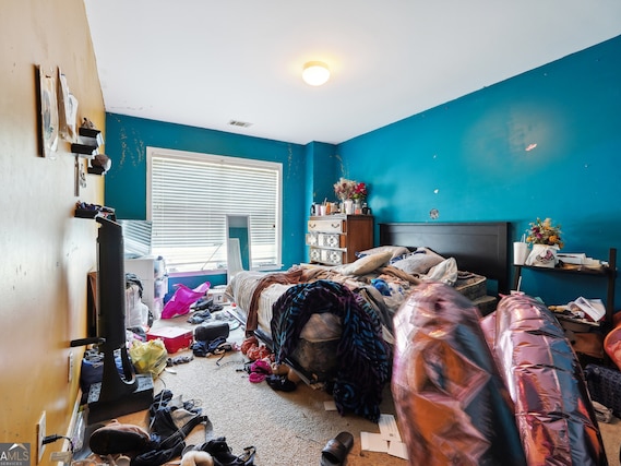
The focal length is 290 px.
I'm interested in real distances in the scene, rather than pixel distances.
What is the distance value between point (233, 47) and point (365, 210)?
2.74m

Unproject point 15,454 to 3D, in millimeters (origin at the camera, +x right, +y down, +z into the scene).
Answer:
(-776, 583, 754)

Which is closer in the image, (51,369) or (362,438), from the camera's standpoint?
(51,369)

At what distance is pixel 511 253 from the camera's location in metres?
2.75

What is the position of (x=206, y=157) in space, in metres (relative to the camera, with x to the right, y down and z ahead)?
(-1.57, -1.14, 4.34)

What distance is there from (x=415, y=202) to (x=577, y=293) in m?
1.84

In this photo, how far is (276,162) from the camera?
4.90 m

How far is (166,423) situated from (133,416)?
31 centimetres

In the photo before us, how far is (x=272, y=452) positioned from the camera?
146 cm

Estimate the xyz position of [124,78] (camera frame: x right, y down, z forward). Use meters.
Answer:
(-1.87, -1.56, 2.90)

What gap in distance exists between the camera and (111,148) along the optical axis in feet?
12.4

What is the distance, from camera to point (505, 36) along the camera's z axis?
217 cm

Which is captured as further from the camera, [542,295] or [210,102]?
[210,102]

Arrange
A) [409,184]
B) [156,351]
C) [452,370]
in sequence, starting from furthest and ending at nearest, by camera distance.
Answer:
[409,184] > [156,351] > [452,370]

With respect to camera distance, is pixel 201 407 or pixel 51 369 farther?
pixel 201 407

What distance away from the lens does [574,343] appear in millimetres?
2053

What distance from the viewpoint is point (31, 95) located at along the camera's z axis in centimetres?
92

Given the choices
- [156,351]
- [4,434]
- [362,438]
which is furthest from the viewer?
[156,351]

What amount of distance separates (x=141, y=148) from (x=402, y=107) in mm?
3493

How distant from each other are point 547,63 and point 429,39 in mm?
1170

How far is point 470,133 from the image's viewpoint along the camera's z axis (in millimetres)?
3102

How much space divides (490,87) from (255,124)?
9.46 ft

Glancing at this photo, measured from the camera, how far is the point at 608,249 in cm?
219
